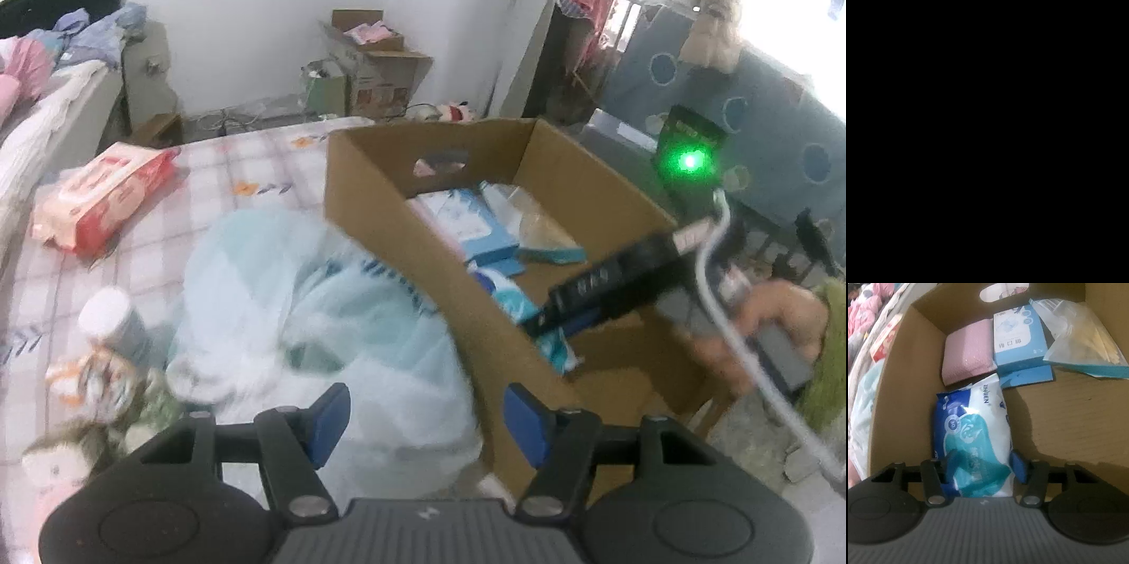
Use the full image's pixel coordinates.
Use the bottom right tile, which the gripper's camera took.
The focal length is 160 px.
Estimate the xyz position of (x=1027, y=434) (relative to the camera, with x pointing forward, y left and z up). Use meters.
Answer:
(0.186, -0.046, -0.013)

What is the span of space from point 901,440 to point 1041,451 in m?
0.154

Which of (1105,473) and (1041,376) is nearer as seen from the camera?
(1105,473)

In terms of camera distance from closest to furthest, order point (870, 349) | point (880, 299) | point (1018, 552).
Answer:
point (1018, 552) → point (870, 349) → point (880, 299)

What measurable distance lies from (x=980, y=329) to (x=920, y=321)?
0.098 m

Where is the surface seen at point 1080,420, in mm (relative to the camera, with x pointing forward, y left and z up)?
(162, -105, 3)

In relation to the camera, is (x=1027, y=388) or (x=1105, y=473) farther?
(x=1027, y=388)

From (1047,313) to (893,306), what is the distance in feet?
2.706

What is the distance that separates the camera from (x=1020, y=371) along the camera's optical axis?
0.197 m

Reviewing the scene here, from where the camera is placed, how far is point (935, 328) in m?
0.232

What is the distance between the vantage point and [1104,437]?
147mm

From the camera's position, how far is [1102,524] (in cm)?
3.8

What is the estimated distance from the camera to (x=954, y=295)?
0.592 ft

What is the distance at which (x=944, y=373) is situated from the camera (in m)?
0.220

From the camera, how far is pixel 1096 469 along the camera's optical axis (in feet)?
0.476

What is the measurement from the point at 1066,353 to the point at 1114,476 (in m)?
0.153

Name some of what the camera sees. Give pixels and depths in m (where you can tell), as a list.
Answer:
- light blue carton (1020, 341): 0.186 m
- blue-and-white wipes pack (975, 432)
- pink sponge-like block (967, 354): 0.211 m
- cardboard box (1090, 421): 0.157 m

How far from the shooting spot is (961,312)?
0.211 meters
